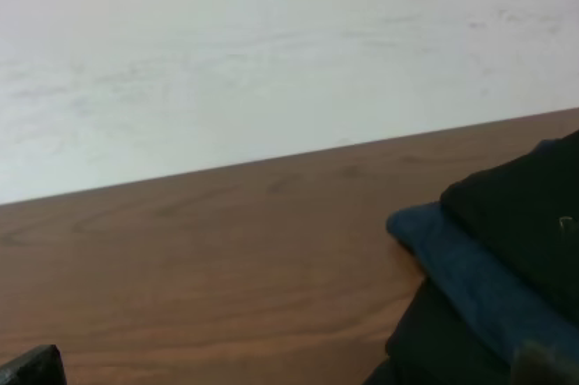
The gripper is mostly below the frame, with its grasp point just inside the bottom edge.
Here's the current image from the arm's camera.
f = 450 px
Q: Along the line the hand is pointing, how far ahead of the fingertips does the blue cloth at (505, 313) lie, in inches? Roughly is fine. Reply in plain English.
A: The approach depth from the fingertips to the blue cloth at (505, 313) is about 6 inches.
Q: Should the TCP slide left or right to align with the blue cloth at (505, 313)? Reply in plain English.
A: Measured against the claw, the blue cloth at (505, 313) lies right.
